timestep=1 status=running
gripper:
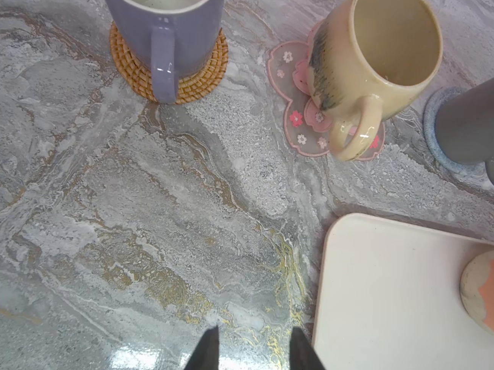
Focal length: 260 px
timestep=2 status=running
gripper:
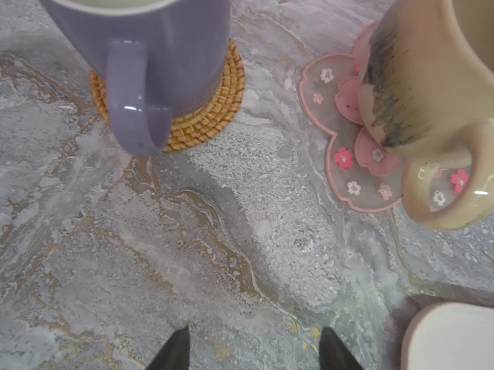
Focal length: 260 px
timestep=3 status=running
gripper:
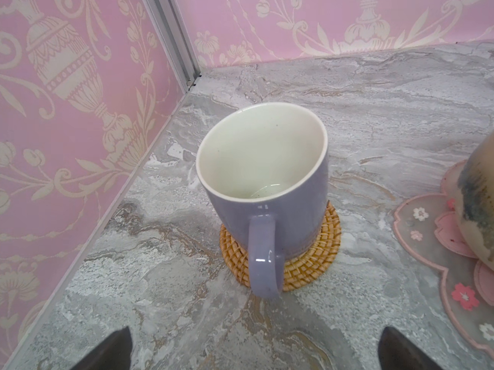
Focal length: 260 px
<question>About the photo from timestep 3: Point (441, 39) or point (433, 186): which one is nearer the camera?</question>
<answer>point (433, 186)</answer>
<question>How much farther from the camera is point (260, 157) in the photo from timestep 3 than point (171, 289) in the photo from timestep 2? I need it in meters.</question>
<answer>0.06 m</answer>
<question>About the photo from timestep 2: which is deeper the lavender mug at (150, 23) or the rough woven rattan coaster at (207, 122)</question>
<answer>the rough woven rattan coaster</answer>
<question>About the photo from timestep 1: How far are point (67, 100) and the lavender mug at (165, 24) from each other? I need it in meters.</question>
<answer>0.13 m</answer>
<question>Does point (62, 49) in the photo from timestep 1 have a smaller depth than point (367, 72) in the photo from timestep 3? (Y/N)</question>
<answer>Y</answer>
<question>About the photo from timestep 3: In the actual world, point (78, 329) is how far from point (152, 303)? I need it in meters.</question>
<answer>0.07 m</answer>
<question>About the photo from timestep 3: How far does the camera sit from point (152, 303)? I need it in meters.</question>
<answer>0.22 m</answer>
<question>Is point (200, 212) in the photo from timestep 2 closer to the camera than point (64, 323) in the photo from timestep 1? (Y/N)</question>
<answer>Y</answer>
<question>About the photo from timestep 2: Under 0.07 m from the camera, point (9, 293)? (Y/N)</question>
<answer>N</answer>
